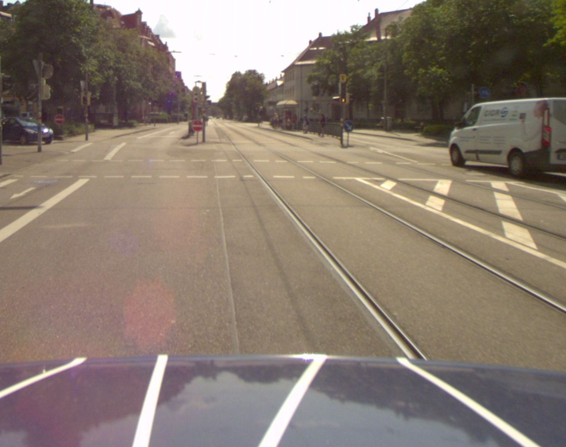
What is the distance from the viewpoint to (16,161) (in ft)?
47.3

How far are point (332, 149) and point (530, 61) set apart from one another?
16.7 meters

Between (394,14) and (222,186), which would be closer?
(222,186)

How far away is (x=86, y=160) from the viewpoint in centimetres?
1606

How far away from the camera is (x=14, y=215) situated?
7.44m

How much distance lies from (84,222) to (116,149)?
1470cm

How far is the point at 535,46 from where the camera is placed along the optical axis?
29693mm

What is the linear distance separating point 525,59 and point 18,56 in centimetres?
3456

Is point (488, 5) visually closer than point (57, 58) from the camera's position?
No

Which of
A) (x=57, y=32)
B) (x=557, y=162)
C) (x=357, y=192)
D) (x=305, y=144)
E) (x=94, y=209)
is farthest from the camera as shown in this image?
(x=57, y=32)

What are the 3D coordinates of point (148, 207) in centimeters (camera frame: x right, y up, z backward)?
(-249, 25, -846)

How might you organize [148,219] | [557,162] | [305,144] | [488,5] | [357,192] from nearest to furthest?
[148,219]
[357,192]
[557,162]
[305,144]
[488,5]

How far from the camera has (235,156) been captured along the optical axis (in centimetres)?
1847

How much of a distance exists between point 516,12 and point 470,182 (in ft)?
73.0

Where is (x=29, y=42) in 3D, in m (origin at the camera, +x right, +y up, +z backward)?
(-17.23, 12.09, -27.57)

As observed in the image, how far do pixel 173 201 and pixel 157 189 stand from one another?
1583 mm

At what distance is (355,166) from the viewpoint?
52.5 feet

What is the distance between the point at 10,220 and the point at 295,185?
6.58 m

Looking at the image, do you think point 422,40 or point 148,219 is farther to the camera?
point 422,40

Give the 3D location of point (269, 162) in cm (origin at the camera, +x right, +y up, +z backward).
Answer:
(-55, 213, -1680)

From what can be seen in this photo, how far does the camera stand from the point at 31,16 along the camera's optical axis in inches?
1137

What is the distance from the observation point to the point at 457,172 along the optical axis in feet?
50.4

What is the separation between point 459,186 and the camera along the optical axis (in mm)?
12309
